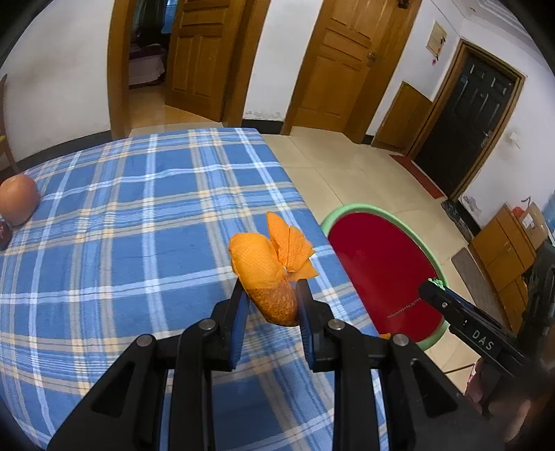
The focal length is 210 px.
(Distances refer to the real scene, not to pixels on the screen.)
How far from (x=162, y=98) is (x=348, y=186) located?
7.198 ft

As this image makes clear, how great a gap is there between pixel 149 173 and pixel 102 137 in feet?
4.78

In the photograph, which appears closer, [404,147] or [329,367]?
[329,367]

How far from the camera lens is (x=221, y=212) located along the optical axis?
22.4 centimetres

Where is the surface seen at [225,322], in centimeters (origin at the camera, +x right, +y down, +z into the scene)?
(-2.1, 3.9, 8.2)

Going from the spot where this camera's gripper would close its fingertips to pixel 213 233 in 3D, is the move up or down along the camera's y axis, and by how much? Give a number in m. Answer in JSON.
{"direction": "up", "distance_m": 0.031}

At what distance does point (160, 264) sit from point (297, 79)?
1.65 m

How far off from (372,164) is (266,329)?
2.01 metres

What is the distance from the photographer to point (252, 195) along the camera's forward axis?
25.3 cm

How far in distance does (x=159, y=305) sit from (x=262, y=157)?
0.813ft

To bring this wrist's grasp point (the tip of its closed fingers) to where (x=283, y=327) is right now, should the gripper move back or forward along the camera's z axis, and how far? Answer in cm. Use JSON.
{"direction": "forward", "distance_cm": 3.2}

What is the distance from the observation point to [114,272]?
15.1 centimetres

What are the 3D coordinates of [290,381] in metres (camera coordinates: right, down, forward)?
(0.012, 0.117, 0.134)

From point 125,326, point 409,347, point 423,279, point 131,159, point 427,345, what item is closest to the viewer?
point 409,347

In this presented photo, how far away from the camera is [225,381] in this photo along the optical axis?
12.5 centimetres

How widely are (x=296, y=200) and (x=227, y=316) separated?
0.20 meters

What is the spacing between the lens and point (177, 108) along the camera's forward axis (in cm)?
169.1

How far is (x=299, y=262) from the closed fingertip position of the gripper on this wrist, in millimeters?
21

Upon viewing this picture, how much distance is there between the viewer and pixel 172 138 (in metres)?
0.30

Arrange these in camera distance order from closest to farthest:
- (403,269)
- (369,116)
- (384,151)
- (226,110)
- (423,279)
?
(423,279) < (403,269) < (226,110) < (369,116) < (384,151)

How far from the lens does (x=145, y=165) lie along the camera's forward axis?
0.25 metres

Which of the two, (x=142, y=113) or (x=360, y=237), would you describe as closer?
(x=360, y=237)

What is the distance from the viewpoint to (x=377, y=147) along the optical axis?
86.52 inches

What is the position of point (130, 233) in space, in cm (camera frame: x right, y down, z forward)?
(-14.6, 0.4, 17.9)

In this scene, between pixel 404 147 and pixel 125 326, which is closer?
pixel 125 326

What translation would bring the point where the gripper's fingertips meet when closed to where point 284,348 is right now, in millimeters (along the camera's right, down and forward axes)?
(8, 60, 21)

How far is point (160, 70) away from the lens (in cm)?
203.3
